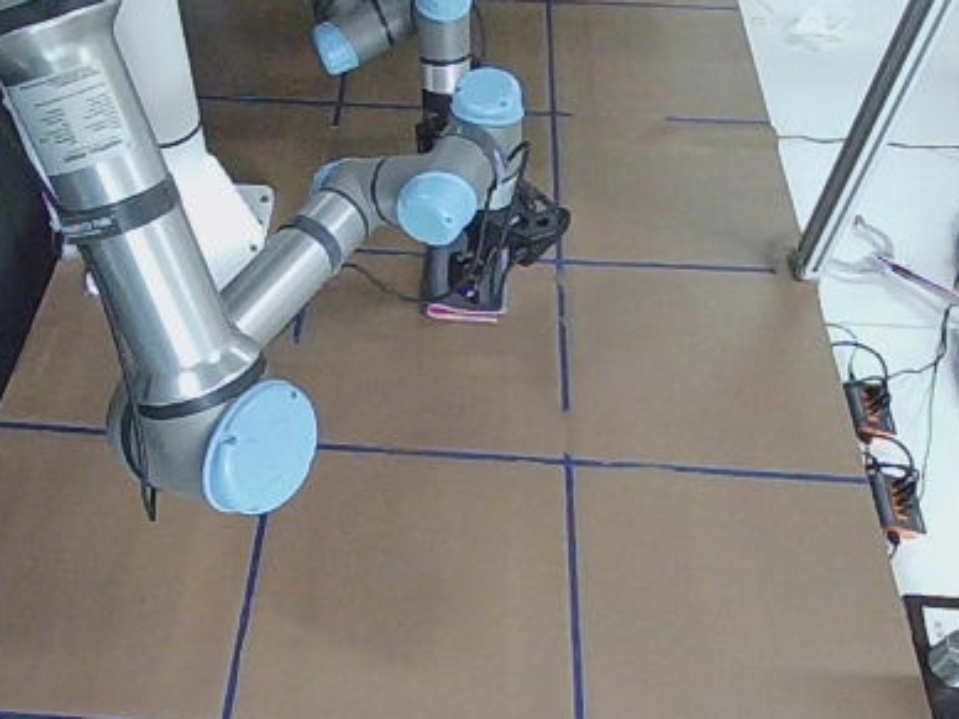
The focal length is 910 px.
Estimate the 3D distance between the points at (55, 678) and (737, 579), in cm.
82.8
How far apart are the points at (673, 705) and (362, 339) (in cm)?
67.3
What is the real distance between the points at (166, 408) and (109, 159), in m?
0.193
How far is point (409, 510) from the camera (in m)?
1.189
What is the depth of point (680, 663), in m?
1.069
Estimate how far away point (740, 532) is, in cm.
117.6
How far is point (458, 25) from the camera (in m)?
1.291
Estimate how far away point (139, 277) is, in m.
0.691
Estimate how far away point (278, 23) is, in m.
1.858
